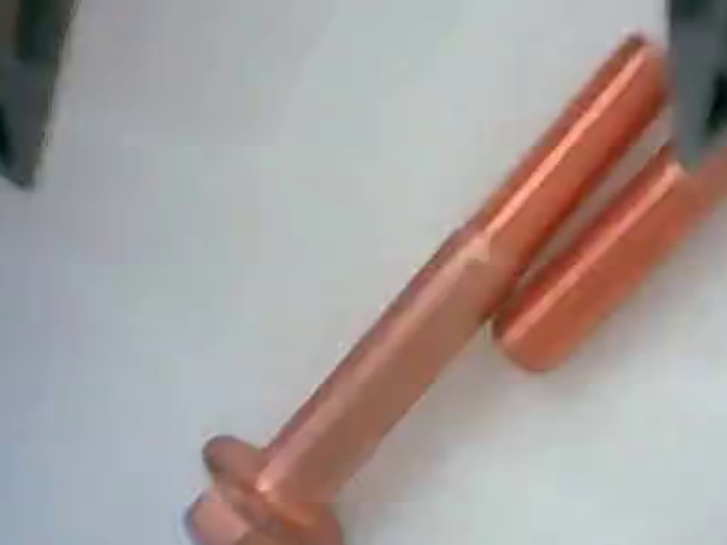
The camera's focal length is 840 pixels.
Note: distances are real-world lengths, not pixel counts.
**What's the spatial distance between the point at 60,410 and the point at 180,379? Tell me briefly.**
Approximately 3.0 cm.

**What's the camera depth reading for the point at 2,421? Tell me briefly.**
Close to 20.8 cm.

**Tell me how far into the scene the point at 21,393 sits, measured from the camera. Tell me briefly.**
The depth is 21.0 cm.

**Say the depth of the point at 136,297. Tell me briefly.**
The camera is 21.9 cm from the point at 136,297.

